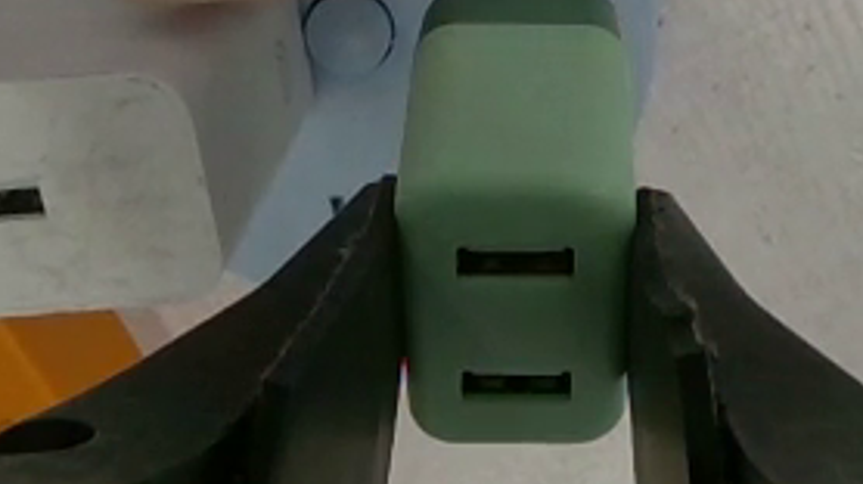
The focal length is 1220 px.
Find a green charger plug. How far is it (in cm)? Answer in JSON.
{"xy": [513, 200], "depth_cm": 12.7}
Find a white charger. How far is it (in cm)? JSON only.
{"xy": [51, 144], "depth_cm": 14.4}
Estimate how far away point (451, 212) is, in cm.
12.8
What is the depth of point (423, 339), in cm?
13.5
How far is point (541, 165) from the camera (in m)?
0.129
